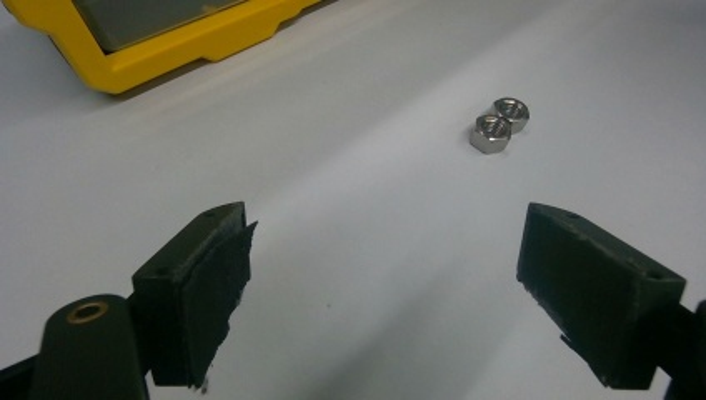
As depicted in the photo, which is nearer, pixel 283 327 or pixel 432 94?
pixel 283 327

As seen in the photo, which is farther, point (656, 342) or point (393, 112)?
point (393, 112)

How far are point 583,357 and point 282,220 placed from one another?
0.142m

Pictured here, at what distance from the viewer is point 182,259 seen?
0.067m

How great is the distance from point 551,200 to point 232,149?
0.611 feet

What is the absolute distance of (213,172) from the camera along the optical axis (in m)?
0.205

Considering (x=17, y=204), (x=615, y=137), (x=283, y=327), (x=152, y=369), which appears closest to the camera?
(x=152, y=369)

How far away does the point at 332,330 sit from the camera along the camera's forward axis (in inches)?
6.23

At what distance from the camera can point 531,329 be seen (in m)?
0.161

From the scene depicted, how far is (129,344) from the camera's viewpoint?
0.173 ft

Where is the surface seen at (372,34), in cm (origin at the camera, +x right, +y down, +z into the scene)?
(1.6, -13.0, 28.4)

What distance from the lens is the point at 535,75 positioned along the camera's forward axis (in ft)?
0.857

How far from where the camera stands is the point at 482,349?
0.156m

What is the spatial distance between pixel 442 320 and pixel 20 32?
35.6 cm

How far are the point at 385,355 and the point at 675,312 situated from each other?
0.355ft

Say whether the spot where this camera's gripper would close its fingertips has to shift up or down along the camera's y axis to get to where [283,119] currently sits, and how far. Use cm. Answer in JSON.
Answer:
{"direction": "up", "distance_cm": 5.8}

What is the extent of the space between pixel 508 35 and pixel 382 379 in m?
0.274

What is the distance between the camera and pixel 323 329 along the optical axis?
0.158 metres

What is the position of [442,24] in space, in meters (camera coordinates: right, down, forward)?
(0.075, -0.144, 0.295)

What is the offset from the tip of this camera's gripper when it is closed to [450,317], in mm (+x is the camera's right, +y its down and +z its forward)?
(34, 47, 50)

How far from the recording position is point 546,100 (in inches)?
9.69

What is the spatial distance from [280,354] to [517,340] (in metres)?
0.103

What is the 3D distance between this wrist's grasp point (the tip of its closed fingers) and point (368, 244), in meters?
0.072

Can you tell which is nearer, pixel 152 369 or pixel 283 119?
pixel 152 369

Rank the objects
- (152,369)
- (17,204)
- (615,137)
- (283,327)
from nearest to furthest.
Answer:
(152,369) < (283,327) < (17,204) < (615,137)

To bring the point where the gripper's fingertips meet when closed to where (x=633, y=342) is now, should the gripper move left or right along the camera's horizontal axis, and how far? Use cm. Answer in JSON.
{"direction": "right", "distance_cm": 4.3}

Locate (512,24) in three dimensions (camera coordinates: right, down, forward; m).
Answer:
(0.134, -0.146, 0.298)
